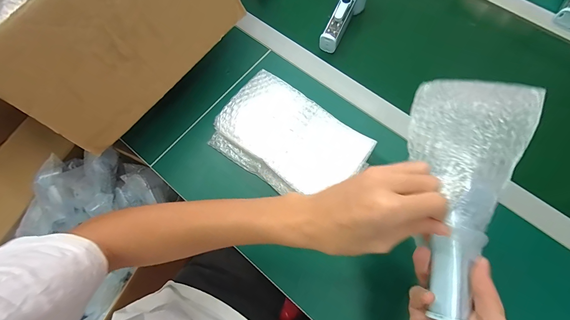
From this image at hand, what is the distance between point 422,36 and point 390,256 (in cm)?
59.1

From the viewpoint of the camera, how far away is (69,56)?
12.77 inches

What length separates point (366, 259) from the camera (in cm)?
40.1

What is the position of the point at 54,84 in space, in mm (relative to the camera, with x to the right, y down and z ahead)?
(-267, -87, 327)

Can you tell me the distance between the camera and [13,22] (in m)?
0.286

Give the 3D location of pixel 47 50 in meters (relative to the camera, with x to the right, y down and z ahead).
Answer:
(-0.259, -0.120, 0.307)

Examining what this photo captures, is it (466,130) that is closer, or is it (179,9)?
(466,130)

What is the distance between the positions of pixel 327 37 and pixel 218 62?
0.632ft

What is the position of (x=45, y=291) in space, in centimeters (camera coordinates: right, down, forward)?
(-18.8, 10.3, 22.1)

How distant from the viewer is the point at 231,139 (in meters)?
0.431

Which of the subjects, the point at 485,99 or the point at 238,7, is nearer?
the point at 485,99

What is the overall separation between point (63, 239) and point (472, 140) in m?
0.412

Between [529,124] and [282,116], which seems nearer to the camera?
[529,124]

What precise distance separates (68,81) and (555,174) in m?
1.077

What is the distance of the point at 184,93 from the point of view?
0.472 m

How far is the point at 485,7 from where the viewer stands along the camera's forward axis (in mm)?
633

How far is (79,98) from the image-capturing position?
1.149 ft

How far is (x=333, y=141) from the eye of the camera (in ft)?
1.355

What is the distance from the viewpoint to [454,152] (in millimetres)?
281

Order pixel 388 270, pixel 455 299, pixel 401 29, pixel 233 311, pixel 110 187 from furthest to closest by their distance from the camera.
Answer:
pixel 110 187, pixel 401 29, pixel 233 311, pixel 388 270, pixel 455 299

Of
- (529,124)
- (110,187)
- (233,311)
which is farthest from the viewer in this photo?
(110,187)

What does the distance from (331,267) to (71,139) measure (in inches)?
15.50

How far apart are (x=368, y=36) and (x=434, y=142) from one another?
0.524m
